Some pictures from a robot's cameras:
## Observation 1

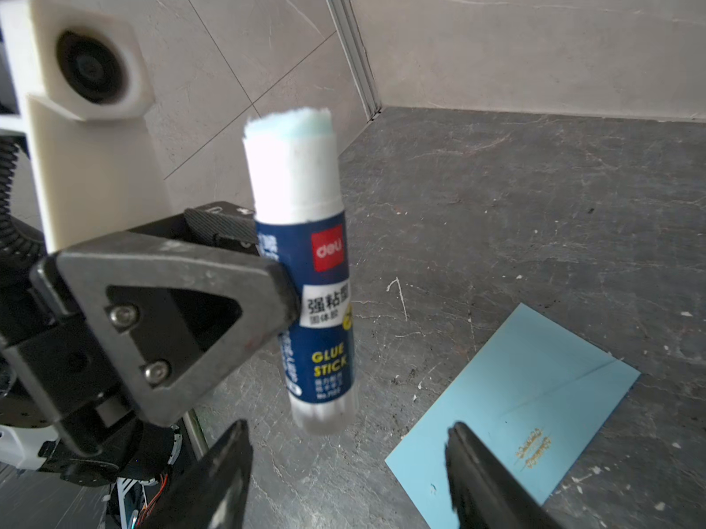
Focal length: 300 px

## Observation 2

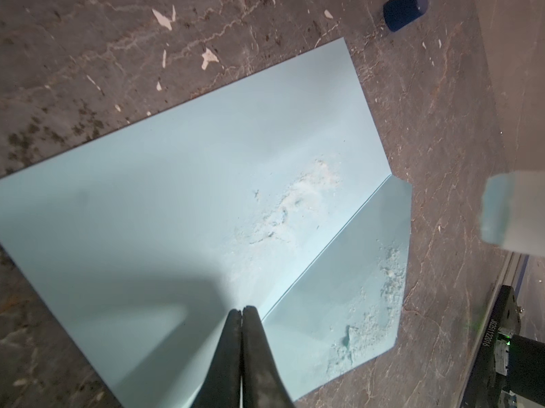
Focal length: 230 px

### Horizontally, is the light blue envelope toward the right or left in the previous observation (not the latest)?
right

